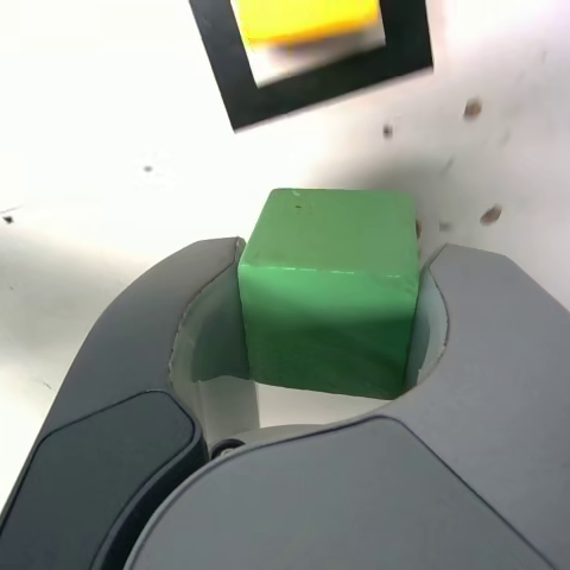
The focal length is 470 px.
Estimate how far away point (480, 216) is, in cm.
23.9
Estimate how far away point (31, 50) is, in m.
0.230
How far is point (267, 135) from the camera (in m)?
0.235
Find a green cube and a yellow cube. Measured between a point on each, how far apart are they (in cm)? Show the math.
Green cube: pixel (329, 264), depth ≈ 9.9 cm
Yellow cube: pixel (266, 20), depth ≈ 17.2 cm
Difference across the image ≈ 9.5 cm
Depth difference = 17.2 - 9.9 = 7.3 cm
Distance = √(difference across the image² + depth difference²) = √(9.5² + 7.3²) = 12.0 cm
